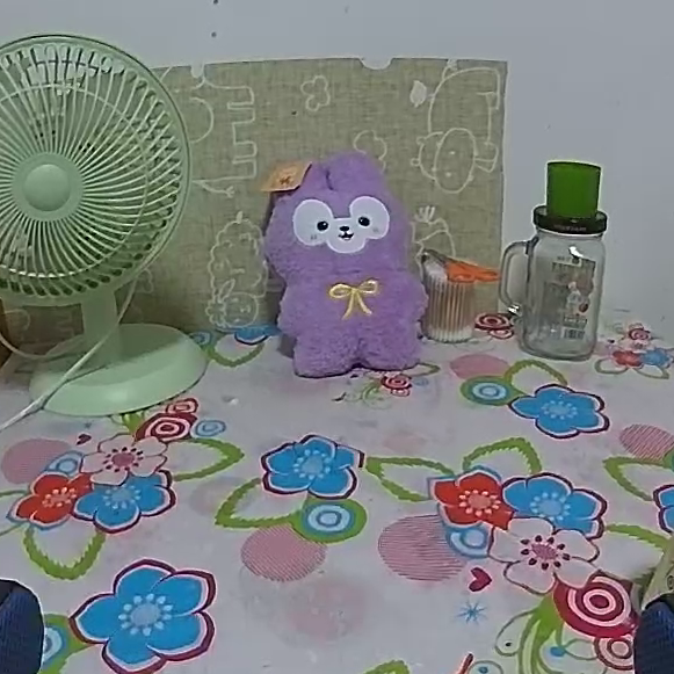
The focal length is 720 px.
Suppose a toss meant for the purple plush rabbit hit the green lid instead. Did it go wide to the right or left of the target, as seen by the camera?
right

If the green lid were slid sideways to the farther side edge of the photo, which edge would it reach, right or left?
left

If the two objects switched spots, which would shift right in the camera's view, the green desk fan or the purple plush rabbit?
the green desk fan

